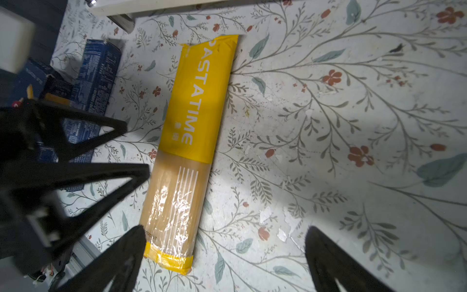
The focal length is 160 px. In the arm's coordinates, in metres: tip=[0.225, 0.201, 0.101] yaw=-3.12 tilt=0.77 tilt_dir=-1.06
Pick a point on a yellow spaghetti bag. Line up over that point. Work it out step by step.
Yellow spaghetti bag: at (172, 206)
Spot straight below the gripper: (262, 210)
Gap right in the picture ≈ -0.100 m
Gap up in the picture ≈ 0.000 m
Picture right, in the arm's axes = (cos(yaw), sin(yaw)) = (cos(-3.12), sin(-3.12)) = (-1.000, -0.022)
Picture up, in the arm's axes = (-sin(yaw), cos(yaw)) = (0.022, -1.000)
Move = gap right × picture right + gap up × picture up = -0.100 × (-1.000, -0.022) + 0.000 × (0.022, -1.000) = (0.100, 0.002) m
New position = tip + move = (0.225, 0.201) + (0.100, 0.002) = (0.325, 0.203) m
Length of the move = √(0.100² + 0.002²) = 0.100 m
Lined up to begin with (within 0.02 m)? 0.100 ≥ 0.02, so no
